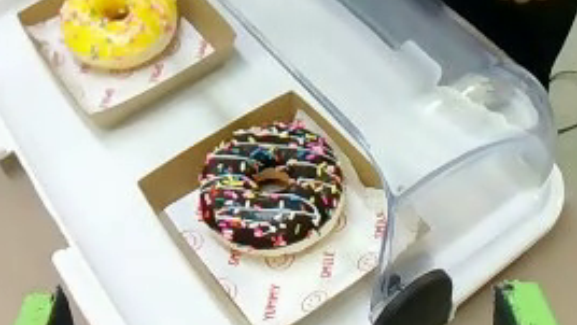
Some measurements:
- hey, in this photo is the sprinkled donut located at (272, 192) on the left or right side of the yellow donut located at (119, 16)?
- Right
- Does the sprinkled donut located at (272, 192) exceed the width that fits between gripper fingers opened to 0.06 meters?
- Yes
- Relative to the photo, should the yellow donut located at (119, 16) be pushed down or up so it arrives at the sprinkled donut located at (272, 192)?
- Down
